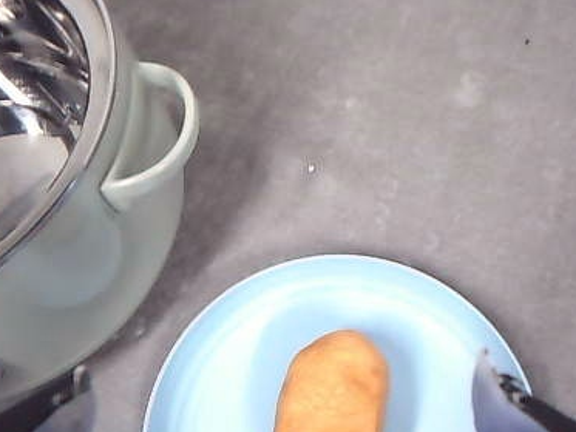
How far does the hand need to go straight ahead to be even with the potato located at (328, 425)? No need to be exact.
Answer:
15 cm
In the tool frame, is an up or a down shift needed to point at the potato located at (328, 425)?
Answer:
Down
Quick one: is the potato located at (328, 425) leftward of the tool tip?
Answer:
No
